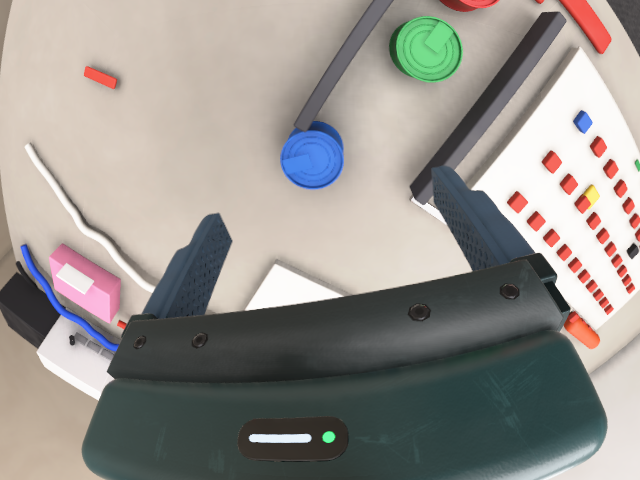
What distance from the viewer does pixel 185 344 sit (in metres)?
0.065

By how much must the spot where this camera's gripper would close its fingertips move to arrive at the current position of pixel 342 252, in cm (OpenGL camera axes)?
(2.3, -3.2, -19.3)

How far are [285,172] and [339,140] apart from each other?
5.5cm

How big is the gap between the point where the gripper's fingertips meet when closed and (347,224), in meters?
0.173

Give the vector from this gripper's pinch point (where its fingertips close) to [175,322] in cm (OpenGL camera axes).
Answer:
(-4.1, -3.9, 7.9)

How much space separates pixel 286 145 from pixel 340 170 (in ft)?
0.164

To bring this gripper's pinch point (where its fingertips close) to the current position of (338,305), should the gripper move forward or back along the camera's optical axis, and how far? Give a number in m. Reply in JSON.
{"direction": "back", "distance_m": 0.086}

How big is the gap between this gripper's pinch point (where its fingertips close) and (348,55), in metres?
0.121

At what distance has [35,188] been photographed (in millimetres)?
313

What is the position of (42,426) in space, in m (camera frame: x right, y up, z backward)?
(-1.128, -0.758, -0.680)

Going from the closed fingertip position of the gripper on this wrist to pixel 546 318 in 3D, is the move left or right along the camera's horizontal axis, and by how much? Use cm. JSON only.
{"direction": "right", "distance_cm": 4.2}

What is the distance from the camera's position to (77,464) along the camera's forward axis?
0.675 metres

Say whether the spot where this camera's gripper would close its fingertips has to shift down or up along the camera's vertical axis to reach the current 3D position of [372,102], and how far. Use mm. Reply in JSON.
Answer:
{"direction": "up", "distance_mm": 105}

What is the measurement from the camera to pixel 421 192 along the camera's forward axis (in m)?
0.248

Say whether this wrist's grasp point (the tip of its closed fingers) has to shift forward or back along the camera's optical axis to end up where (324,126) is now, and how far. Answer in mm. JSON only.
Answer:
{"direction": "forward", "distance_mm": 100}

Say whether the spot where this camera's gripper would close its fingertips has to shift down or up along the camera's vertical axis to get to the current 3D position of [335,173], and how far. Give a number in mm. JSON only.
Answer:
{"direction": "up", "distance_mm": 40}

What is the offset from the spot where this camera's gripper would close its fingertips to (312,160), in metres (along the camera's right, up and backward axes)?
(-0.009, 0.050, -0.098)

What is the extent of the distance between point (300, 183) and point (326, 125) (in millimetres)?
58

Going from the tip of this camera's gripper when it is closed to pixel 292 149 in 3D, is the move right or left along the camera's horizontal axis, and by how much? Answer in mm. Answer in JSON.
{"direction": "left", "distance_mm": 26}

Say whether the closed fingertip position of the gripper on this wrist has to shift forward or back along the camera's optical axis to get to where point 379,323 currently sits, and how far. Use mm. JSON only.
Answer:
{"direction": "back", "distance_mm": 93}
